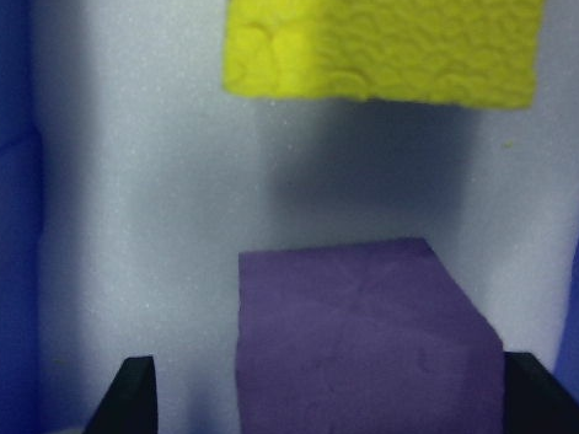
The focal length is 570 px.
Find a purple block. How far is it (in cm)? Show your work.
Location: (368, 359)
Edges: (237, 349), (502, 349)
Span in the image = 502 - 237 = 265 px
True span: about 5.9 cm
Depth = focal length * true span / span in the image = 570 * 5.9 / 265 = 12.7 cm
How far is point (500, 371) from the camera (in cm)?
12.4
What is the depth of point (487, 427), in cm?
12.4
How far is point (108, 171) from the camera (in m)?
0.174
